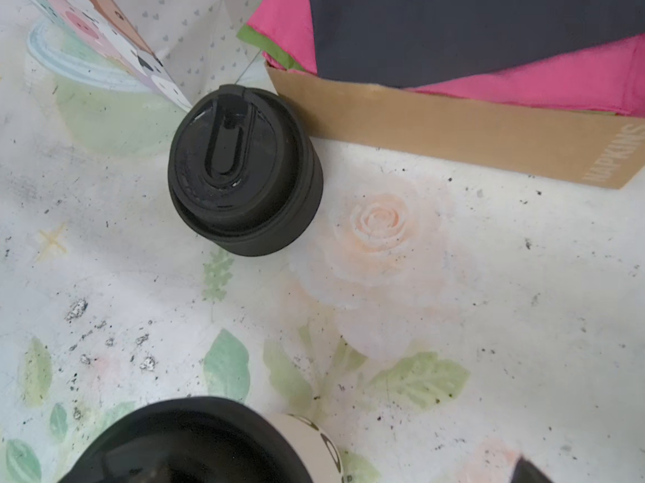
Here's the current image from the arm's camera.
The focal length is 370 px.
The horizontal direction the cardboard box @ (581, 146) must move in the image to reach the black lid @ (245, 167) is left.
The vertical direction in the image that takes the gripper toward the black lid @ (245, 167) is up.
